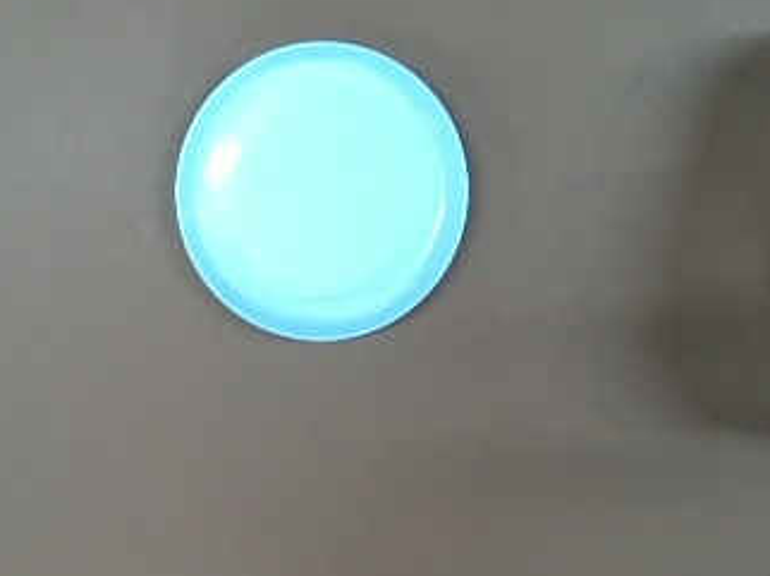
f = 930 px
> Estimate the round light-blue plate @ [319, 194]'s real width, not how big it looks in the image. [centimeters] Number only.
18.7
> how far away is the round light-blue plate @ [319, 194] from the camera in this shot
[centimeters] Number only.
59.6
